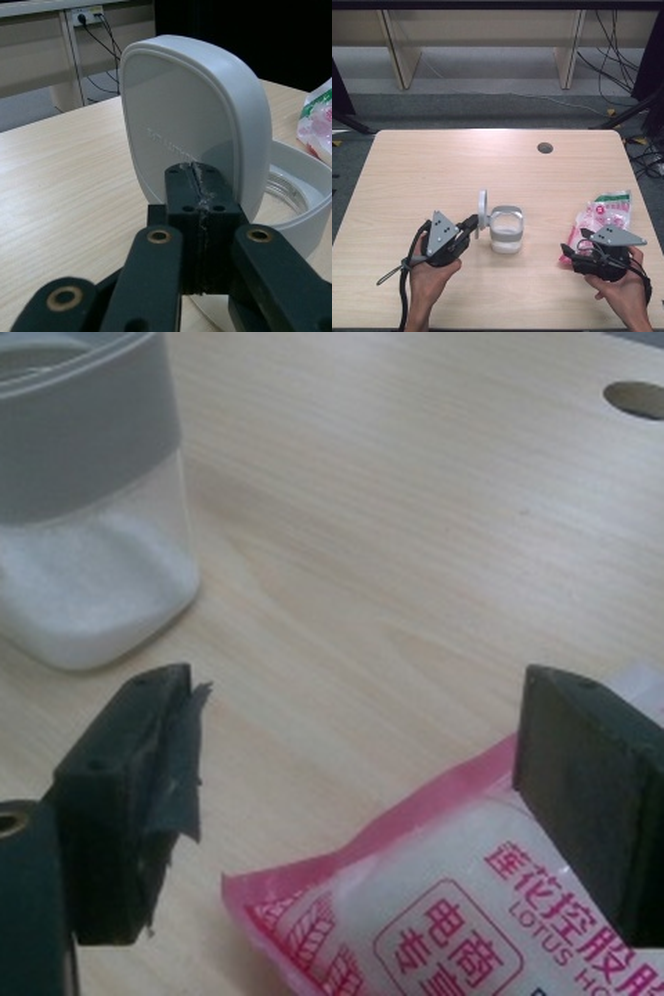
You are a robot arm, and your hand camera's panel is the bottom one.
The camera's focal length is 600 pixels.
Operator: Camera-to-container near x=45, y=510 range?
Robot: 15.9 centimeters
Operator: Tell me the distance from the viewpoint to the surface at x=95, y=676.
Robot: 21.3 centimeters
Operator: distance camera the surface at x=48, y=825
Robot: 6.3 centimeters
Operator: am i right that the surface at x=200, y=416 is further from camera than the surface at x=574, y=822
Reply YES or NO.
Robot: YES
